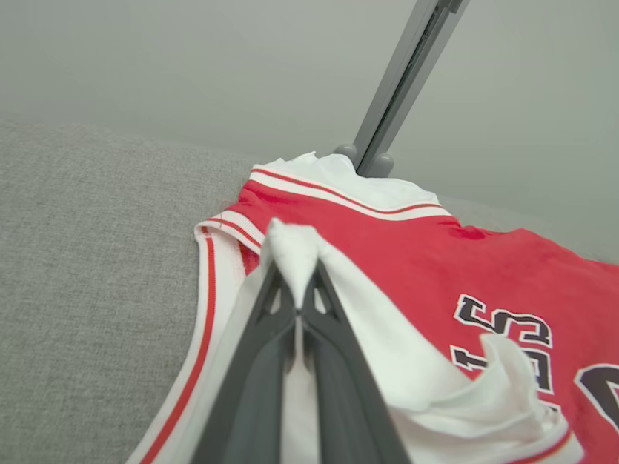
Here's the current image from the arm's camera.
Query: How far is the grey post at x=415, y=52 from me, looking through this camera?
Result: 0.555 metres
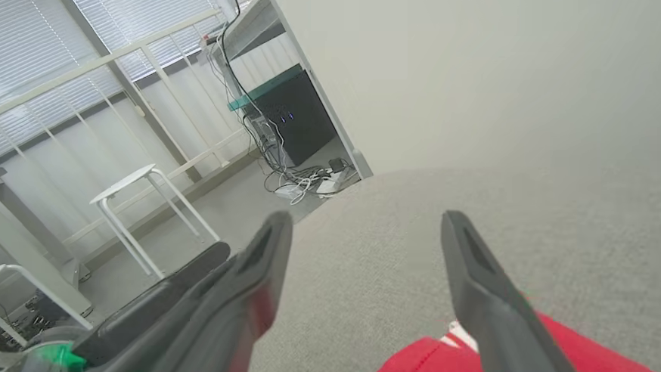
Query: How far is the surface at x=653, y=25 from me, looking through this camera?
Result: 0.454 metres
